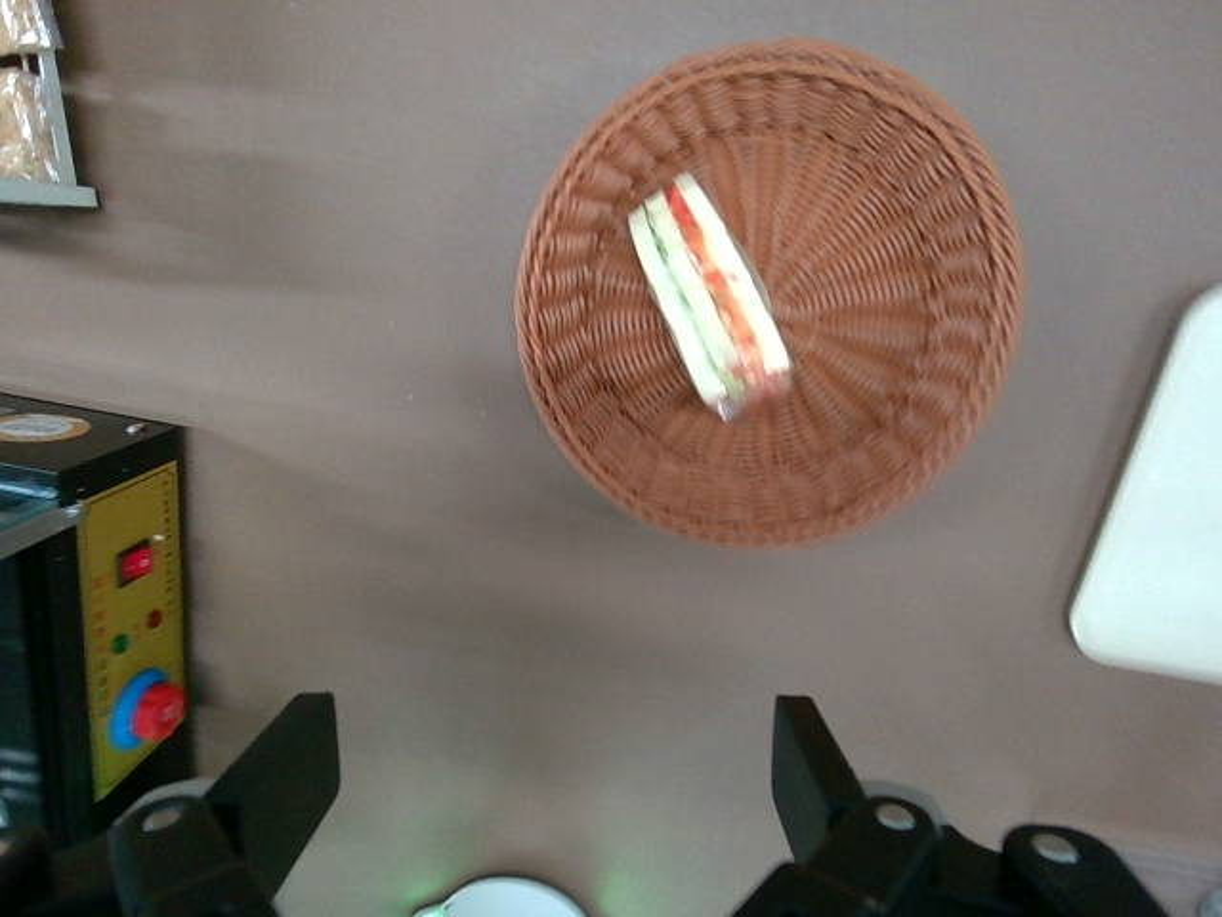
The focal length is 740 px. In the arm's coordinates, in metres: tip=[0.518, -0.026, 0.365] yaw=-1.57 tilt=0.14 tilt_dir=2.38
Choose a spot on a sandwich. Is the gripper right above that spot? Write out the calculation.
Sandwich: pixel (711, 298)
Where the gripper would land: (646, 406)
Error right in the image ~ 0.040 m
Error up in the image ~ 0.075 m
Image right, in the arm's axes = (cos(yaw), sin(yaw)) = (cos(-1.57), sin(-1.57)) = (0.001, -1.000)
Image up, in the arm's axes = (-sin(yaw), cos(yaw)) = (1.000, 0.001)
Move = error right * image right + error up * image up = 0.040 * (0.001, -1.000) + 0.075 * (1.000, 0.001) = (0.075, -0.040) m
New position = tip + move = (0.518, -0.026) + (0.075, -0.040) = (0.593, -0.066) m
Length of the move = sqrt(0.075**2 + (-0.040)**2) = 0.085 m
Lined up (within 0.02 m)? 0.085 >= 0.02, so no
